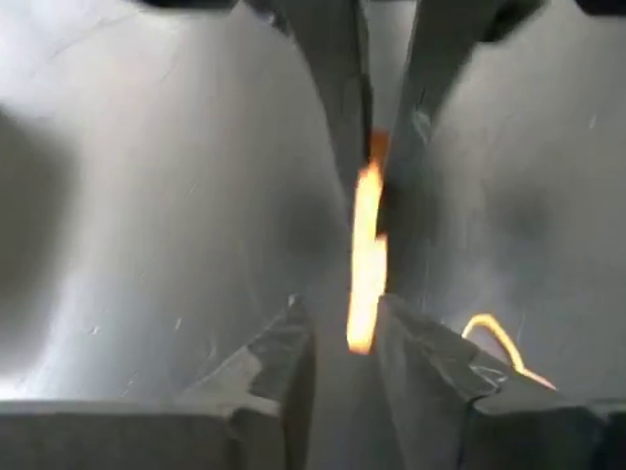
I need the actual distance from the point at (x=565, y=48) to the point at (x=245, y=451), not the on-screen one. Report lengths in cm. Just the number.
25.8
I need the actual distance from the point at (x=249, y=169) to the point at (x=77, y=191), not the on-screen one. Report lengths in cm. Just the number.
11.1
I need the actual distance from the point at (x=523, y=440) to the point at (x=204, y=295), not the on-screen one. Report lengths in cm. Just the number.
18.6
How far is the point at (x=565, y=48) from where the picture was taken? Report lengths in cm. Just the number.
22.1
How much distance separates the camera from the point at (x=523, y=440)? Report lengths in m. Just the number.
0.042
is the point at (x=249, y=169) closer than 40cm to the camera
Yes.
